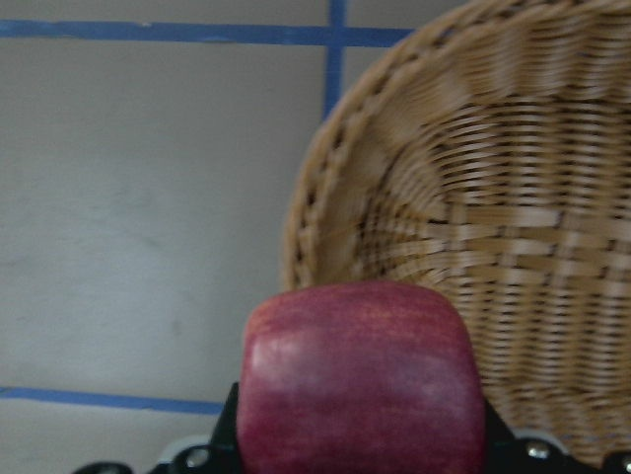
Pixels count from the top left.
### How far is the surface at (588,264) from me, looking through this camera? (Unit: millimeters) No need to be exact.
262

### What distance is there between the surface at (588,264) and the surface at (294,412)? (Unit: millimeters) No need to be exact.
208

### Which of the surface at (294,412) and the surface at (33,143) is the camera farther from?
surface at (33,143)

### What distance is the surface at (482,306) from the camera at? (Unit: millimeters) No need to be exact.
271

